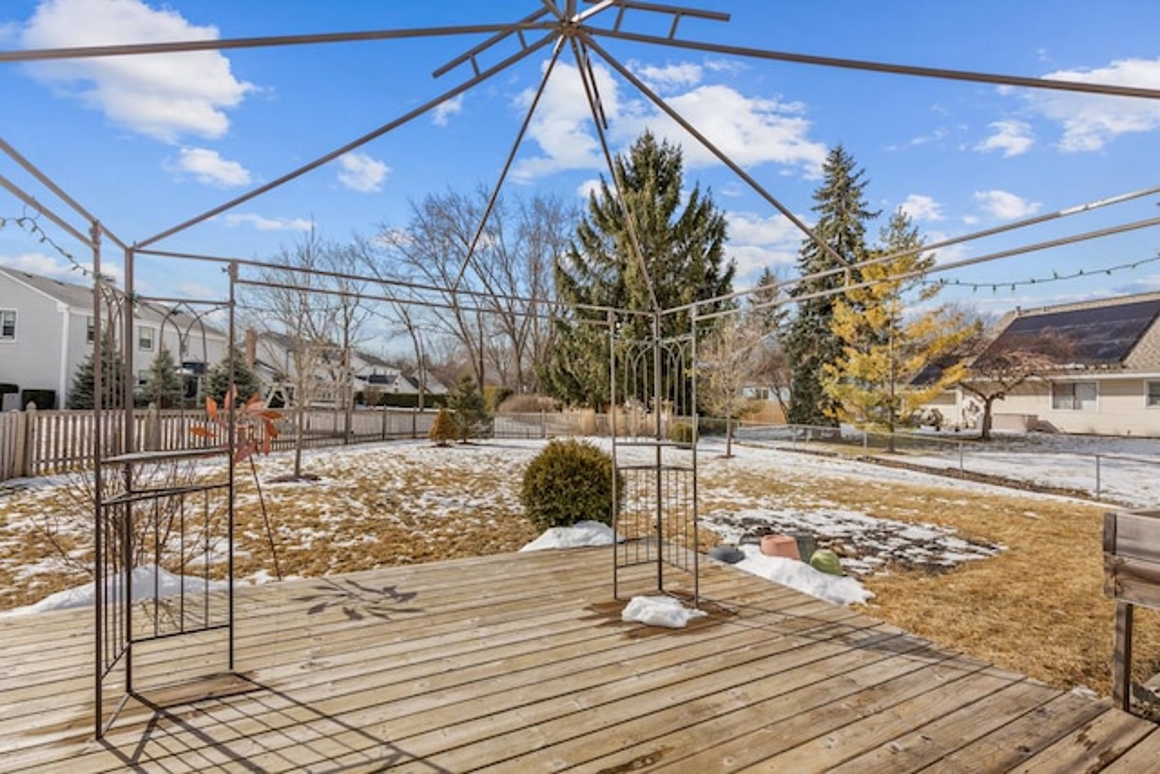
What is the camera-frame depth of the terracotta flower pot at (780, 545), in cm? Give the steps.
Edge pixels: (759, 543), (799, 549)
True span across the line of sight ≈ 37.4 cm
Span in the image = sqrt((799 - 759)^2 + (549 - 543)^2) = 40 px
Focal length ≈ 540 px
Distance = focal length * true span / span in the image = 540 * 37.4 / 40 = 504.9 cm
